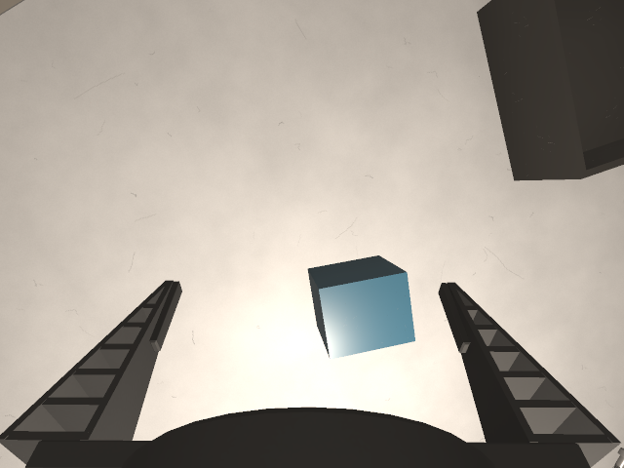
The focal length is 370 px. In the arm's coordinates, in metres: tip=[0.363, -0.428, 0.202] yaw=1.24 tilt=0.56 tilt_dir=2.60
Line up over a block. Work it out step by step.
Block: pixel (362, 305)
Where the gripper would land: (285, 235)
Error right in the picture ≈ 0.043 m
Error up in the picture ≈ -0.036 m
Picture right, in the arm's axes = (cos(yaw), sin(yaw)) = (cos(1.24), sin(1.24)) = (0.325, 0.946)
Picture up, in the arm's axes = (-sin(yaw), cos(yaw)) = (-0.946, 0.325)
Move = error right · picture right + error up · picture up = 0.043 · (0.325, 0.946) + (-0.036) · (-0.946, 0.325) = (0.048, 0.029) m
New position = tip + move = (0.363, -0.428) + (0.048, 0.029) = (0.411, -0.399) m
Distance to move = √(0.048² + 0.029²) = 0.056 m
Lined up before moving (within 0.02 m)? 0.056 ≥ 0.02, so no
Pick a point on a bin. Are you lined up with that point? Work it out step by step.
Bin: pixel (546, 89)
Where the gripper would land: (285, 235)
Error right in the picture ≈ 0.159 m
Error up in the picture ≈ 0.097 m
Picture right, in the arm's axes = (cos(yaw), sin(yaw)) = (cos(1.24), sin(1.24)) = (0.325, 0.946)
Picture up, in the arm's axes = (-sin(yaw), cos(yaw)) = (-0.946, 0.325)
Move = error right · picture right + error up · picture up = 0.159 · (0.325, 0.946) + 0.097 · (-0.946, 0.325) = (-0.040, 0.182) m
New position = tip + move = (0.363, -0.428) + (-0.040, 0.182) = (0.323, -0.246) m
Distance to move = √((-0.040)² + 0.182²) = 0.186 m
Lined up (within 0.02 m)? 0.186 ≥ 0.02, so no
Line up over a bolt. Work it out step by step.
Bolt: pixel (620, 459)
Where the gripper would land: (285, 235)
Error right in the picture ≈ 0.297 m
Error up in the picture ≈ -0.203 m
Picture right, in the arm's axes = (cos(yaw), sin(yaw)) = (cos(1.24), sin(1.24)) = (0.325, 0.946)
Picture up, in the arm's axes = (-sin(yaw), cos(yaw)) = (-0.946, 0.325)
Move = error right · picture right + error up · picture up = 0.297 · (0.325, 0.946) + (-0.203) · (-0.946, 0.325) = (0.289, 0.215) m
New position = tip + move = (0.363, -0.428) + (0.289, 0.215) = (0.652, -0.213) m
Distance to move = √(0.289² + 0.215²) = 0.360 m
Lined up before moving (within 0.02 m)? 0.360 ≥ 0.02, so no
